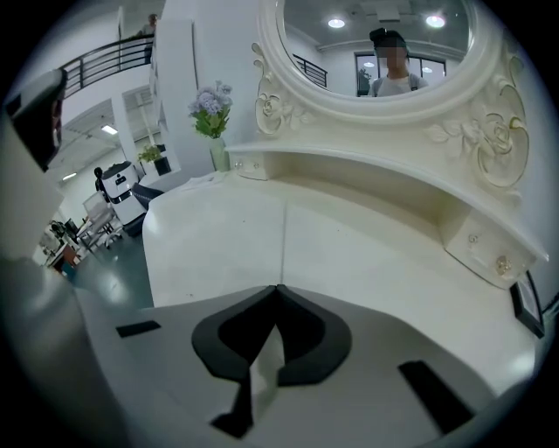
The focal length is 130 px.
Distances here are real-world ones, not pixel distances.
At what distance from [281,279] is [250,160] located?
1.011ft

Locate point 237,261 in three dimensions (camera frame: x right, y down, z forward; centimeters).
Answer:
(-5.0, 4.6, 14.5)

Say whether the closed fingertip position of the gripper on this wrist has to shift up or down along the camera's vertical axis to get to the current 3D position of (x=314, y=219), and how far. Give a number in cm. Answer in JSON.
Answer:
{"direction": "up", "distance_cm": 5.7}

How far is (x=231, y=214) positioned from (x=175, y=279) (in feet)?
0.44

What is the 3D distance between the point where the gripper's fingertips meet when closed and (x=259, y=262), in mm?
39

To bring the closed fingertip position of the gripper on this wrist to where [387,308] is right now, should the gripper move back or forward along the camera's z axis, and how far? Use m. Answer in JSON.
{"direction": "back", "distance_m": 0.021}

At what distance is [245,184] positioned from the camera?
33.7cm

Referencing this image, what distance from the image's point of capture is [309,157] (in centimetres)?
32.3

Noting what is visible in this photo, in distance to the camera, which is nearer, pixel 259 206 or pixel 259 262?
pixel 259 262

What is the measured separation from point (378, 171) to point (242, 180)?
339 mm

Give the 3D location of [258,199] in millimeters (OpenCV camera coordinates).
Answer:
(-43, -45, 262)

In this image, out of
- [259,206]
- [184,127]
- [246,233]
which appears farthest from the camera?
[184,127]

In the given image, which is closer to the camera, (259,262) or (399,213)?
(259,262)

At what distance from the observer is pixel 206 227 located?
20.1cm

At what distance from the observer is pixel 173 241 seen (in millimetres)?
179

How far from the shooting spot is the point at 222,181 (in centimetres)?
37.6

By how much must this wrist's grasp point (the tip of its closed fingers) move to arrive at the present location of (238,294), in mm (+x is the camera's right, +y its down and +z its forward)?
(-36, 22, 17)

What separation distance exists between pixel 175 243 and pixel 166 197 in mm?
292

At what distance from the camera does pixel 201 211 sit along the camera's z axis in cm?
24.4

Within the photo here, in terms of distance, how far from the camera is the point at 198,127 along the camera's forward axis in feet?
1.18

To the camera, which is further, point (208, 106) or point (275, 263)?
point (208, 106)

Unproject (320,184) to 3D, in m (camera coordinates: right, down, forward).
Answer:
(0.094, -0.089, 0.300)

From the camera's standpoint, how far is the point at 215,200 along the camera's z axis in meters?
0.28

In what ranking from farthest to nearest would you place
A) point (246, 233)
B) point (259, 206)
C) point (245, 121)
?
point (245, 121), point (259, 206), point (246, 233)

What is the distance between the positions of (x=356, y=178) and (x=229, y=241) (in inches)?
11.33

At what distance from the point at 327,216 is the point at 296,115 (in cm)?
28.5

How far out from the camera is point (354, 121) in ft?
0.67
